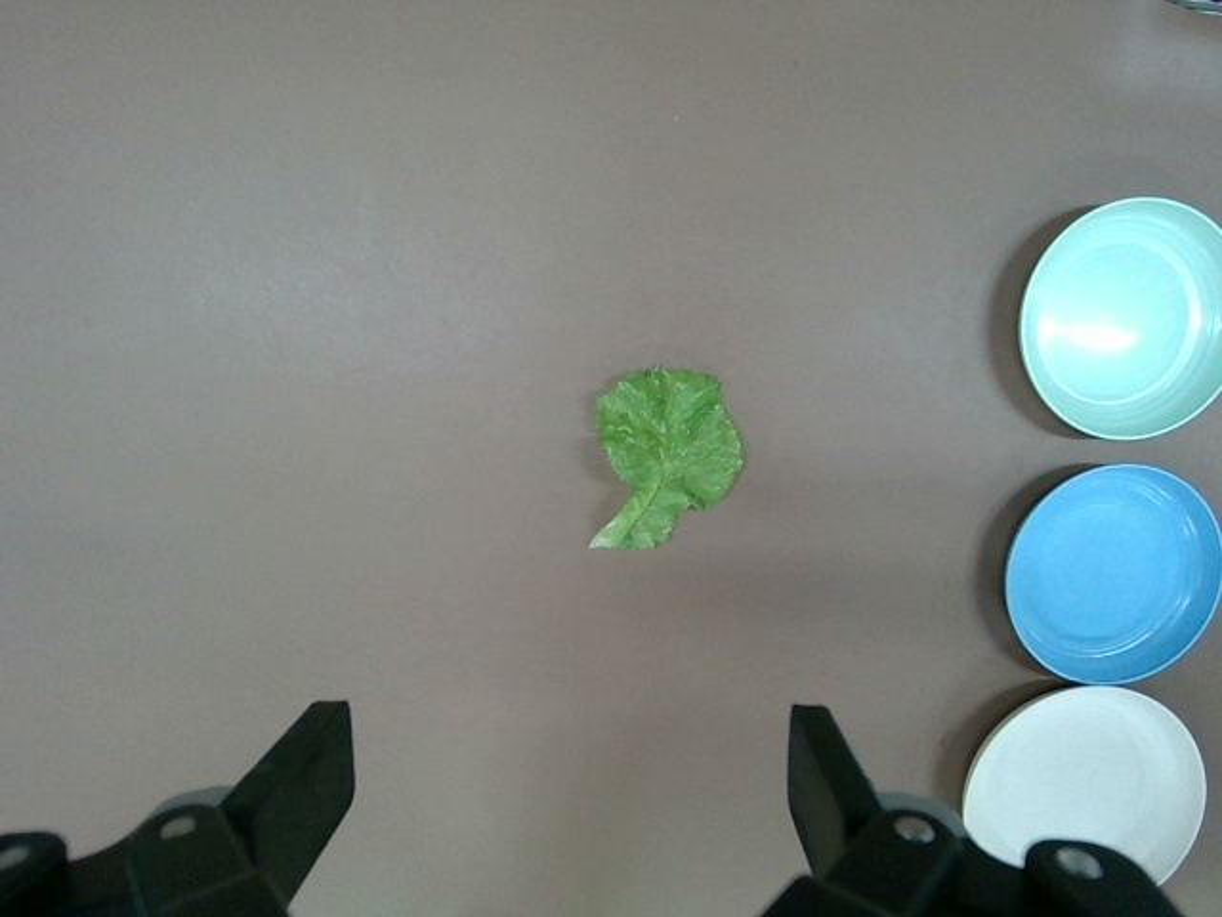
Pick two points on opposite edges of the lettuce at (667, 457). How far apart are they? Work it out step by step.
Actual span ≈ 14.2 cm
Endpoints: (664, 538), (672, 368)
Span in pixels = √((672 - 664)² + (538 - 368)²) = 170 px
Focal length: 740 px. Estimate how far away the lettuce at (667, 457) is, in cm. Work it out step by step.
Distance = focal length × actual span / span in pixels = 740 × 14.2 / 170 = 61.8 cm
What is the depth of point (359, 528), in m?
0.617
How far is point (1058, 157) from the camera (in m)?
0.613
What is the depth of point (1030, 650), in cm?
64.1
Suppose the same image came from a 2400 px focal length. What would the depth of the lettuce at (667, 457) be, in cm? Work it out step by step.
Distance = focal length × actual span / span in pixels = 2400 × 14.2 / 170 = 200.5 cm
